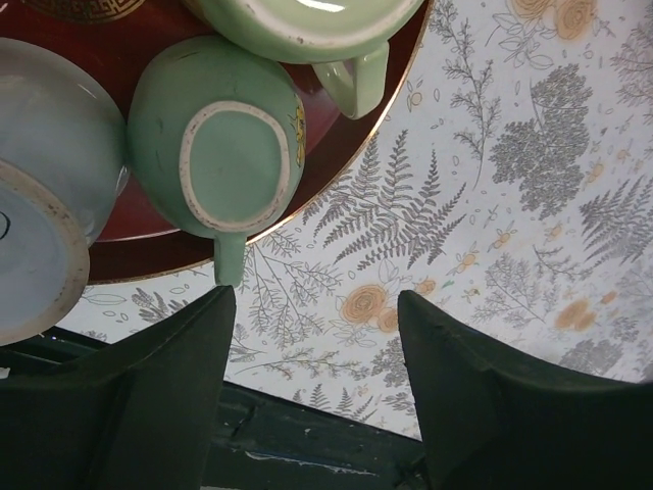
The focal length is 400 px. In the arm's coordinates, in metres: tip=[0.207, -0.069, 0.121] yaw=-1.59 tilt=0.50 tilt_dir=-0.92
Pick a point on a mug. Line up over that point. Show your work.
Mug: at (216, 127)
Spot straight below the gripper: (244, 187)
Offset right in the image ≈ -0.022 m
Offset up in the image ≈ 0.056 m
Image right, in the arm's axes = (cos(yaw), sin(yaw)) = (cos(-1.59), sin(-1.59)) = (-0.019, -1.000)
Image up, in the arm's axes = (-sin(yaw), cos(yaw)) = (1.000, -0.019)
Move = offset right × image right + offset up × image up = -0.022 × (-0.019, -1.000) + 0.056 × (1.000, -0.019) = (0.056, 0.021) m
New position = tip + move = (0.207, -0.069) + (0.056, 0.021) = (0.263, -0.048) m
Length of the move = √(0.056² + 0.021²) = 0.060 m
Lined up before moving (within 0.02 m)? 0.060 ≥ 0.02, so no
